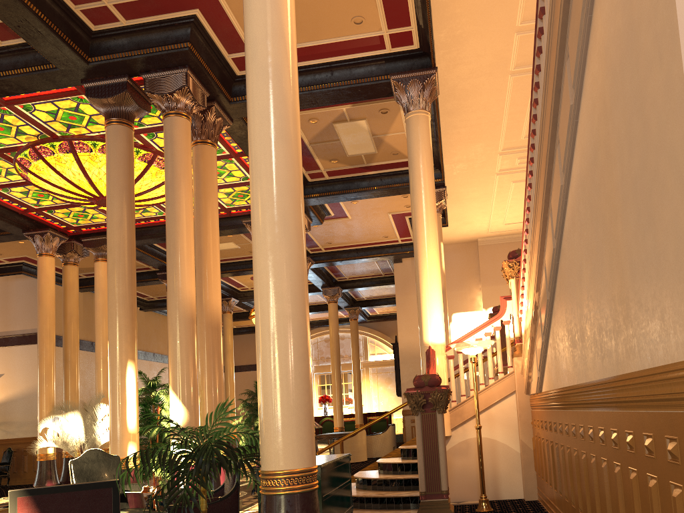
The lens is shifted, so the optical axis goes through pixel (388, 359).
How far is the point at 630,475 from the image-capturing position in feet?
10.3

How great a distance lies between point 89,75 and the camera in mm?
7564

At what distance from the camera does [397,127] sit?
10.2 metres

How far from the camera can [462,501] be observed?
25.1 ft

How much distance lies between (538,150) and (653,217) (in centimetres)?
260

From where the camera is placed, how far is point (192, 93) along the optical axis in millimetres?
7656

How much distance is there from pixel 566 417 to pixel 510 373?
2734mm

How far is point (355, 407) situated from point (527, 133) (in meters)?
15.3

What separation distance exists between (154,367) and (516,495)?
19014 millimetres

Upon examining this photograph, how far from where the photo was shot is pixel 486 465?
25.2 ft

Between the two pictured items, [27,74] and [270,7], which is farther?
[27,74]

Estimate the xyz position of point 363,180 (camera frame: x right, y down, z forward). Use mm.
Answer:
(-568, -3739, 12111)

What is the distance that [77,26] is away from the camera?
700 centimetres

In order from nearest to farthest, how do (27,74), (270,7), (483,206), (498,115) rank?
(270,7) → (27,74) → (498,115) → (483,206)

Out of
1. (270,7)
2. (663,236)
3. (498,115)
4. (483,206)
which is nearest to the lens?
(663,236)

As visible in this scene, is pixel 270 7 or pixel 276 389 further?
pixel 270 7

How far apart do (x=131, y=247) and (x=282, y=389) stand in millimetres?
5213

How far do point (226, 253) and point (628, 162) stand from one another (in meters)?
15.3

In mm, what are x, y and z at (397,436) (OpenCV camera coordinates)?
(461, 3378, 25633)

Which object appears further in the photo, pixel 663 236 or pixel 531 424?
pixel 531 424

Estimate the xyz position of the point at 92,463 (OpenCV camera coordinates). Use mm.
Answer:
(-2964, 1042, 5859)

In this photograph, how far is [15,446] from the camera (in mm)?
16651

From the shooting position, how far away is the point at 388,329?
2935cm
